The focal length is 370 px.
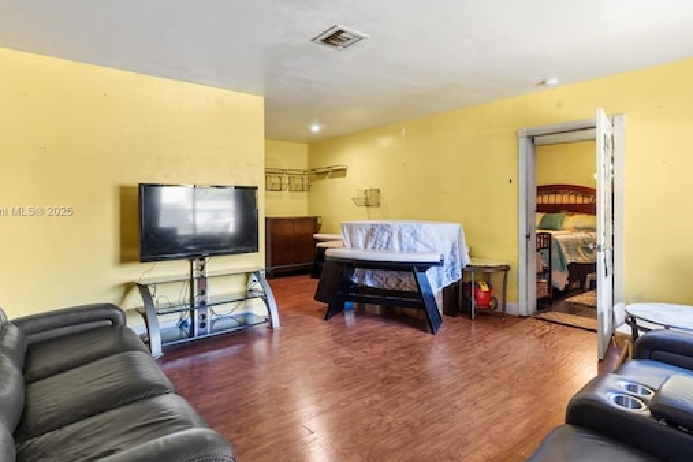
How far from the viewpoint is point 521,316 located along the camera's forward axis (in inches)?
168

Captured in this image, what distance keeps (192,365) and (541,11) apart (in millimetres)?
3484

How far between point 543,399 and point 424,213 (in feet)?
10.1

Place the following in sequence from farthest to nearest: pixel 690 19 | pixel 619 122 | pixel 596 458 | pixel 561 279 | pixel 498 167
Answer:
pixel 561 279, pixel 498 167, pixel 619 122, pixel 690 19, pixel 596 458

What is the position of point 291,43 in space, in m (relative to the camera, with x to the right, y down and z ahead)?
(-0.41, -1.40, 2.71)

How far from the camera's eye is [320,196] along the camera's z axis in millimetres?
7188

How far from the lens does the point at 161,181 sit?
3.50m

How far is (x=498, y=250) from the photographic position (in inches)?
175

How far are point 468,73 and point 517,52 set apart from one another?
0.52 m

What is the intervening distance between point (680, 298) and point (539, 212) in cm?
382

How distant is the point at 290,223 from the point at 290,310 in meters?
2.43

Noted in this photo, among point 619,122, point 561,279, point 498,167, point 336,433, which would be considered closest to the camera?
point 336,433

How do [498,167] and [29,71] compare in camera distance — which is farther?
[498,167]

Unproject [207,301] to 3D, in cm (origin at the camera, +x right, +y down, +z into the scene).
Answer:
(-131, 65, 350)

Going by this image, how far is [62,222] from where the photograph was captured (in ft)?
9.95

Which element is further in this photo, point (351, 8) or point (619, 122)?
point (619, 122)

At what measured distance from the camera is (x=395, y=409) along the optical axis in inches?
91.2

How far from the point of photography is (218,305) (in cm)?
369

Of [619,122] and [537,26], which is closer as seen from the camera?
[537,26]

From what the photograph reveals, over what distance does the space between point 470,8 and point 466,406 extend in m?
2.43

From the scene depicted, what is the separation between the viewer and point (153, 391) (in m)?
1.60

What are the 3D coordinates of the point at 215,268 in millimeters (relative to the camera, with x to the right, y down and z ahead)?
(-1357, 381, 3851)

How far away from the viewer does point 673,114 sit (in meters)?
3.21
